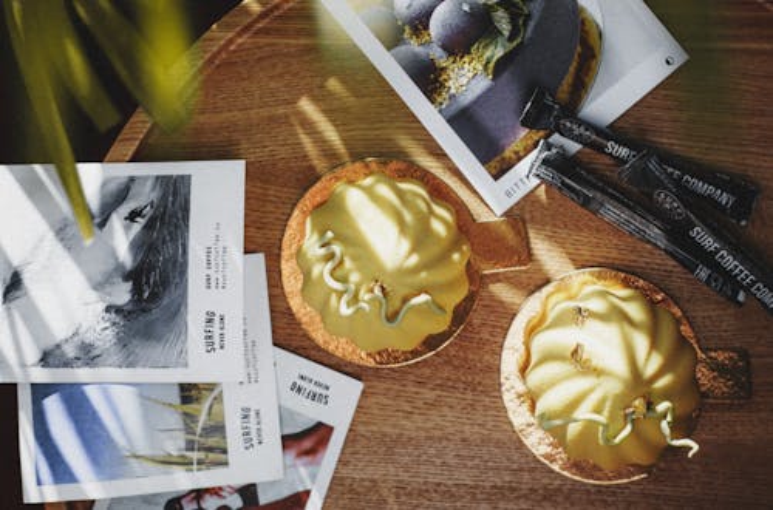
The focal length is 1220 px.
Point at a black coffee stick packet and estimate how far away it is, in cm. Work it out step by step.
Location: (626, 150)
Opposite edges: (527, 107), (753, 206)
Apparent size = √((753 − 527)² + (206 − 107)²) = 247 px
Real size ≈ 11.0 cm
Distance = focal length × real size ÷ apparent size = 1220 × 11.0 ÷ 247 = 54.3 cm
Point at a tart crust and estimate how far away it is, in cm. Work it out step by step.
Location: (526, 401)
Opposite edges: (548, 464), (605, 268)
Apparent size = √((605 − 548)² + (464 − 268)²) = 204 px
Real size ≈ 9.1 cm
Distance = focal length × real size ÷ apparent size = 1220 × 9.1 ÷ 204 = 54.4 cm
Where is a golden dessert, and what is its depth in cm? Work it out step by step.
Location: (602, 376)
Opposite edges: (577, 272), (626, 479)
Apparent size = √((626 − 577)² + (479 − 272)²) = 213 px
Real size ≈ 9.0 cm
Distance = focal length × real size ÷ apparent size = 1220 × 9.0 ÷ 213 = 51.5 cm
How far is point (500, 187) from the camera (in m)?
0.551
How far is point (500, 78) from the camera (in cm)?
54.8
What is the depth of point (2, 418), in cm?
61.4
